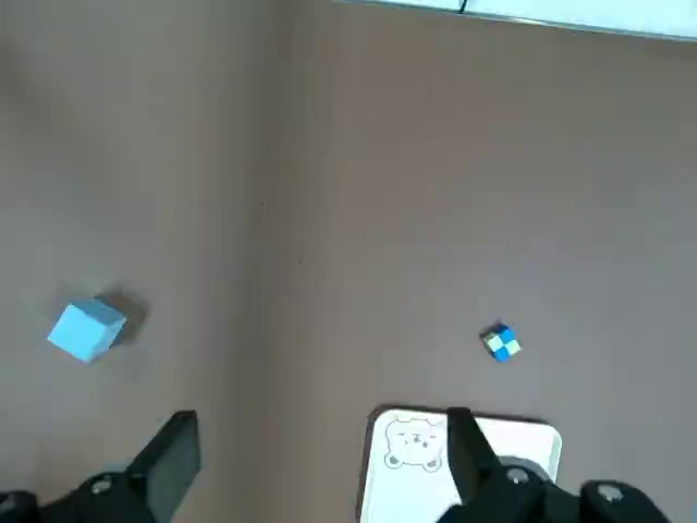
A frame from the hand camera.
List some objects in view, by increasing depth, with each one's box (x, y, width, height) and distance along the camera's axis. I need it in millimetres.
- light blue cube: [48, 299, 78, 64], 568 mm
- small Rubik's cube: [481, 324, 41, 38], 646 mm
- white rectangular tray: [359, 409, 203, 114], 674 mm

